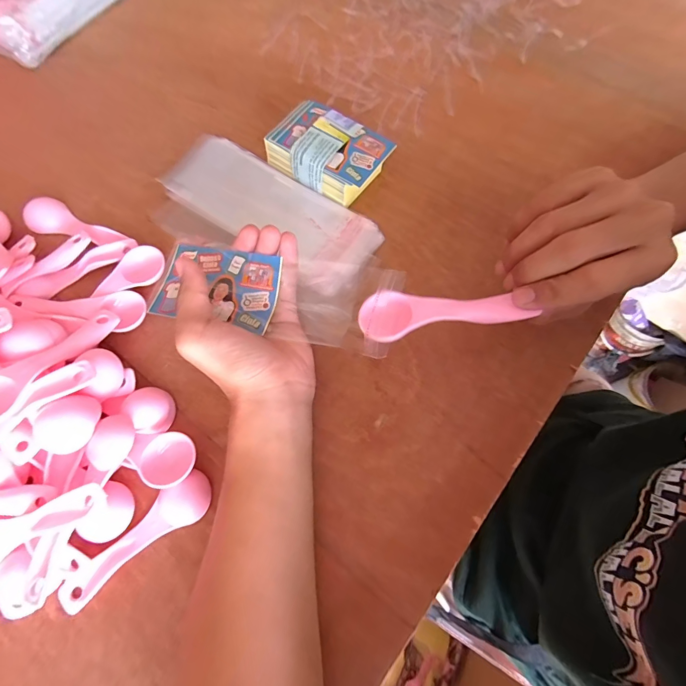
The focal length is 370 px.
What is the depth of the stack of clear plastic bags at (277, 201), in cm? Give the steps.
Opposite edges: (173, 167), (359, 272)
Actual span across the view: about 19.4 cm
Span in pixels = sqrt((359 - 173)^2 + (272 - 167)^2) = 214 px
Depth = focal length * actual span / span in pixels = 370 * 19.4 / 214 = 33.5 cm
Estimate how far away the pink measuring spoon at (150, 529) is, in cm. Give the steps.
Opposite edges: (58, 599), (210, 483)
Actual span across the view: about 12.7 cm
Span in pixels = sqrt((210 - 58)^2 + (599 - 483)^2) = 191 px
Depth = focal length * actual span / span in pixels = 370 * 12.7 / 191 = 24.6 cm
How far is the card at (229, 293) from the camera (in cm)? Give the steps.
Opposite edges: (163, 275), (278, 297)
Actual span across the view: about 8.4 cm
Span in pixels = sqrt((278 - 163)^2 + (297 - 275)^2) = 117 px
Depth = focal length * actual span / span in pixels = 370 * 8.4 / 117 = 26.6 cm
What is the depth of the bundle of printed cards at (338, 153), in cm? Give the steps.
Opposite edges: (276, 124), (374, 179)
Actual span across the view: about 10.2 cm
Span in pixels = sqrt((374 - 276)^2 + (179 - 124)^2) = 112 px
Depth = focal length * actual span / span in pixels = 370 * 10.2 / 112 = 33.7 cm
